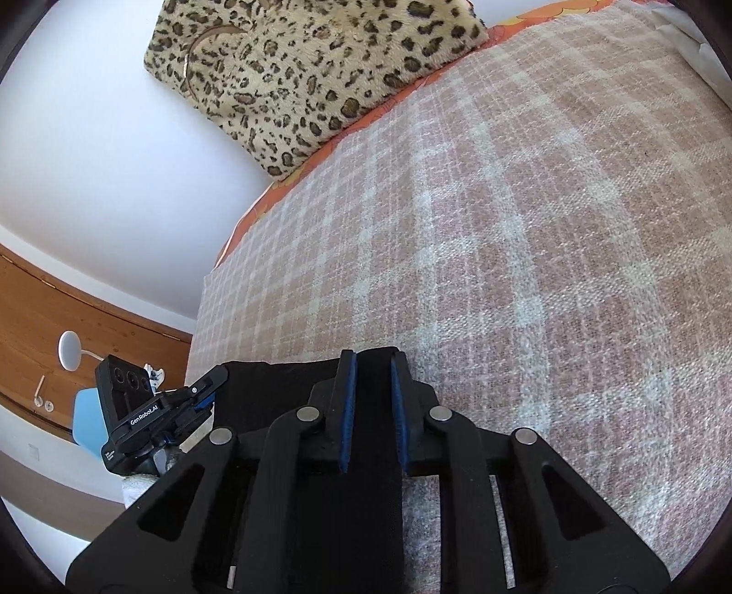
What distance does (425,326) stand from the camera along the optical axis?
12.7 cm

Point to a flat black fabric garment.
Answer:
[274,388]

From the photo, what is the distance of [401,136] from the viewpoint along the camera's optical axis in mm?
197

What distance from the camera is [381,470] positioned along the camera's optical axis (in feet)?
0.375

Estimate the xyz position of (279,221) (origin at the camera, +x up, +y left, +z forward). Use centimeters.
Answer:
(8.0, 10.6, 32.0)

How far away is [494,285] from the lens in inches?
4.32

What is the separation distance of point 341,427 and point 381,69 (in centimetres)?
30.4

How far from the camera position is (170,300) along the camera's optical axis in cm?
125.6

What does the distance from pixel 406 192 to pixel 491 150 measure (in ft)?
0.196

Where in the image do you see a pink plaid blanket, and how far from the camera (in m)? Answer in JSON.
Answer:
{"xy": [526, 228], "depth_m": 0.106}

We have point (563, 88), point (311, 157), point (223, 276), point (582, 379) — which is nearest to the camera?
point (582, 379)

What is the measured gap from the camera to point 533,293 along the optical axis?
96 mm

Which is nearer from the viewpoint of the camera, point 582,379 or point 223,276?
point 582,379

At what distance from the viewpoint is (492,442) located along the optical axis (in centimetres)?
7.2

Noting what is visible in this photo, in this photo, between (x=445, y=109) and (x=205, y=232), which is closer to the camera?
(x=445, y=109)

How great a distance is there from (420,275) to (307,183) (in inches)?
8.54

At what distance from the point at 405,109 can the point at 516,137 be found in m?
0.127

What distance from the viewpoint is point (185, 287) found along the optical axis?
1062 mm

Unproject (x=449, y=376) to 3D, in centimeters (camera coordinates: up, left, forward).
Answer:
(-3.7, -3.4, 10.9)
